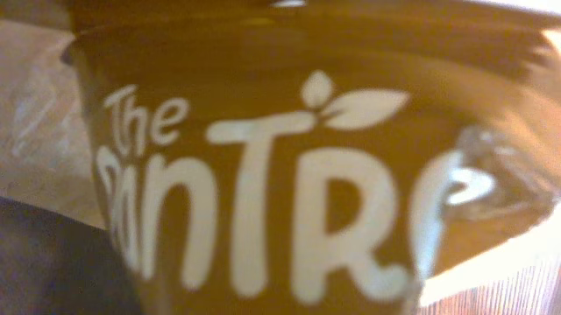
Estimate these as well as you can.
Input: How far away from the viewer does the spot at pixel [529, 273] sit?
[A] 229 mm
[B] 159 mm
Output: [B]
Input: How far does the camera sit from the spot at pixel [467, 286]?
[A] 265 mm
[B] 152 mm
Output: [B]
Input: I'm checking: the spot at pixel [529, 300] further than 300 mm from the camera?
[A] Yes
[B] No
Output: [B]
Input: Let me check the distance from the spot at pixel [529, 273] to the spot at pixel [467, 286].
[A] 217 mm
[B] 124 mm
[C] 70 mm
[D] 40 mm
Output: [D]
